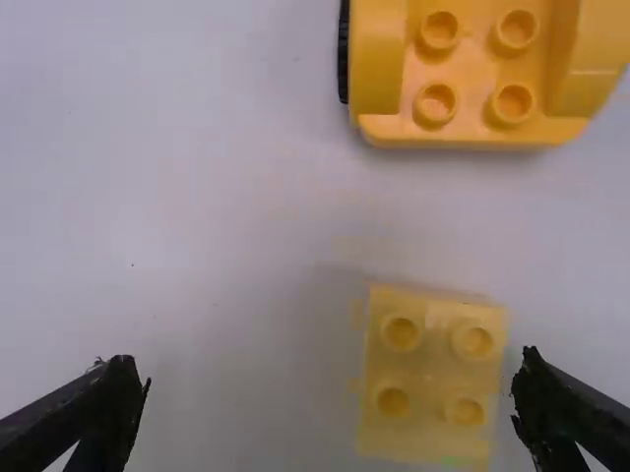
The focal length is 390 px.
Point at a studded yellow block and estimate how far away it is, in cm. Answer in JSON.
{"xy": [430, 378], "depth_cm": 8.9}
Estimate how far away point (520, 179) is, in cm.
10.6
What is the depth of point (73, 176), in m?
0.120
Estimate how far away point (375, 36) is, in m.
0.078
